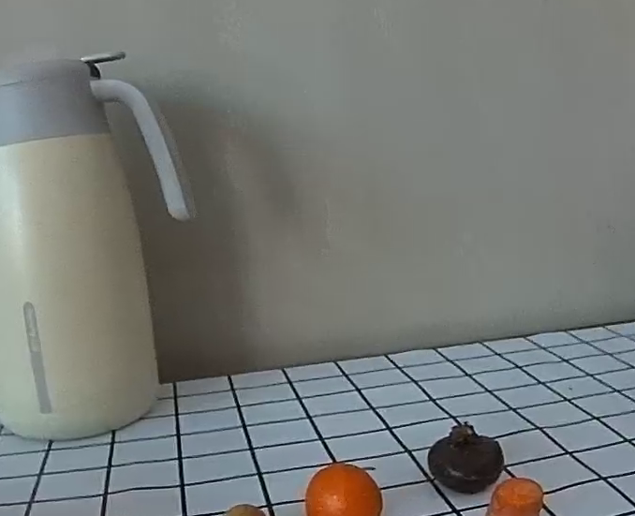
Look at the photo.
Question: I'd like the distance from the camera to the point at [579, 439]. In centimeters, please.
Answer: That's 43.3 cm.

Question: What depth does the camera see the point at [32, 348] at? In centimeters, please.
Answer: I'd estimate 46.2 cm.

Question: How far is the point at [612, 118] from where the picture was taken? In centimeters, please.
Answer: Roughly 70.5 cm.

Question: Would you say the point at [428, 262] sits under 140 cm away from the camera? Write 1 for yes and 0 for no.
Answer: 1

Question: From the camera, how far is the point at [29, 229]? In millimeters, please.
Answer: Somewhere near 462 mm.

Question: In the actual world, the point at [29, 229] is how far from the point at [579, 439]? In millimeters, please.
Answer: The distance is about 400 mm.

